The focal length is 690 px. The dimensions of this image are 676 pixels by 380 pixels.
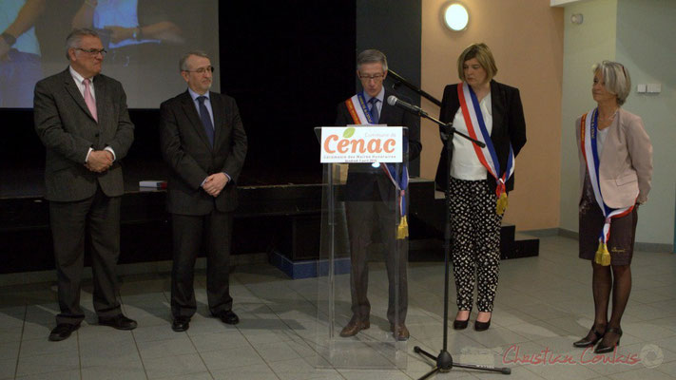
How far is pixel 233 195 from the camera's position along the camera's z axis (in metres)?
4.10

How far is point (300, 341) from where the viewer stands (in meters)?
3.79

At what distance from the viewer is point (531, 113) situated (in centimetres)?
666

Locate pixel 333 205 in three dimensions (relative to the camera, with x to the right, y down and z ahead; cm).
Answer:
(-2, 8, 334)

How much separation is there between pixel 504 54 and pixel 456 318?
332 cm

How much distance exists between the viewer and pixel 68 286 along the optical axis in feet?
12.8

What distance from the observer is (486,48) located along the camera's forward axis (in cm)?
371

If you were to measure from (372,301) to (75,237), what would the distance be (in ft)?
5.67

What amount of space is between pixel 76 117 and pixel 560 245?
176 inches

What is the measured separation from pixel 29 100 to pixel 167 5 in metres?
1.53

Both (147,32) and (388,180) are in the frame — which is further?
(147,32)

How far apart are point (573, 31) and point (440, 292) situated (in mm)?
3284

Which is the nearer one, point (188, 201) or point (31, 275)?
point (188, 201)

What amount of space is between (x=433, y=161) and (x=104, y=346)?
11.5 ft

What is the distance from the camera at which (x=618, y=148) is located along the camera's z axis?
3451mm

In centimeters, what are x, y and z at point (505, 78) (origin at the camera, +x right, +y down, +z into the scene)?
(158, -105, 650)

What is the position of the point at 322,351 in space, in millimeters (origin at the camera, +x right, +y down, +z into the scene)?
(-79, 837, 3582)

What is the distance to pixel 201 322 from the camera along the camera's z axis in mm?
4117

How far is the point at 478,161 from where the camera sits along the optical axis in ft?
12.5

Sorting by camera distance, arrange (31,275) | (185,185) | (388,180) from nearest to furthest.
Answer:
(388,180) < (185,185) < (31,275)

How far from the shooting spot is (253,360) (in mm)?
3492

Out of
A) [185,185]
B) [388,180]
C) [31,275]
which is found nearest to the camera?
[388,180]

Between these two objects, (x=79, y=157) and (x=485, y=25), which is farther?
(x=485, y=25)
